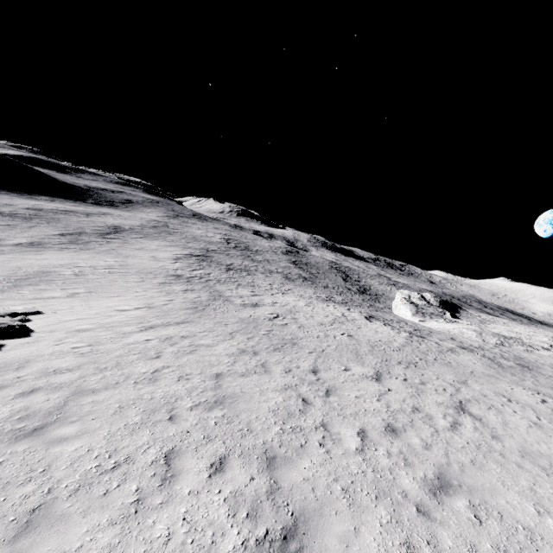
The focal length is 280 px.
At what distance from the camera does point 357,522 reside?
5.00 meters

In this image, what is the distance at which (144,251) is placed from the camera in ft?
152

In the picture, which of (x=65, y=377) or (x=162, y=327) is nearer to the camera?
(x=65, y=377)

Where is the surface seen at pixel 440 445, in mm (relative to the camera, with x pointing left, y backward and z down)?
(-4596, -7762, 4742)

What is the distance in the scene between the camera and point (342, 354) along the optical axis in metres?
14.7

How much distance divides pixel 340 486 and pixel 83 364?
9.01 meters

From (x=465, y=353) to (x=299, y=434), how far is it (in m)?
19.3

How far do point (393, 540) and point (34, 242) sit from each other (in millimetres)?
50407

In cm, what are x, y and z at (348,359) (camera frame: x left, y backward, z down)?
(-366, -1403, 423)

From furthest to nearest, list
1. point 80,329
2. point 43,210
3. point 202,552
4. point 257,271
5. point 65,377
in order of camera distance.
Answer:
point 43,210, point 257,271, point 80,329, point 65,377, point 202,552

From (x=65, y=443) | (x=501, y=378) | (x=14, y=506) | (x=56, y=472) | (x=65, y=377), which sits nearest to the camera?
(x=14, y=506)

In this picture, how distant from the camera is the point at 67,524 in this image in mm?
4344

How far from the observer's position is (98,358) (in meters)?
10.2

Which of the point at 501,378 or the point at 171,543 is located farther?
the point at 501,378

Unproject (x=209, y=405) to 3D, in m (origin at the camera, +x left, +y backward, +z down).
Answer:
(1.93, -7.95, 3.72)

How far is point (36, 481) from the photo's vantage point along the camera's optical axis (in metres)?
5.00

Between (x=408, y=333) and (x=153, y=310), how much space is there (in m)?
22.2

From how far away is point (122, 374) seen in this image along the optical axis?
9148 mm

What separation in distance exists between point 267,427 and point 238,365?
399 centimetres

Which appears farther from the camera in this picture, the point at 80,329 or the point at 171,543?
the point at 80,329

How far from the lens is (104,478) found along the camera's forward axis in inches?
206

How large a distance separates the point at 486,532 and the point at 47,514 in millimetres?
7739

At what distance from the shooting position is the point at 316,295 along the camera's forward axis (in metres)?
42.7
